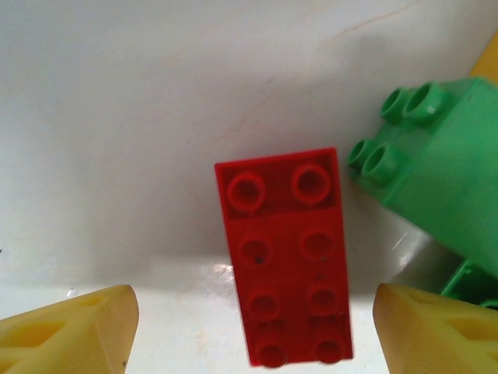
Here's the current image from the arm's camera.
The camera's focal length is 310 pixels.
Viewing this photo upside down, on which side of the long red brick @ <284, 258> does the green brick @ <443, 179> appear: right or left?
left
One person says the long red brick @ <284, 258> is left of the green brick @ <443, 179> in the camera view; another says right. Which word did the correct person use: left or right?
left
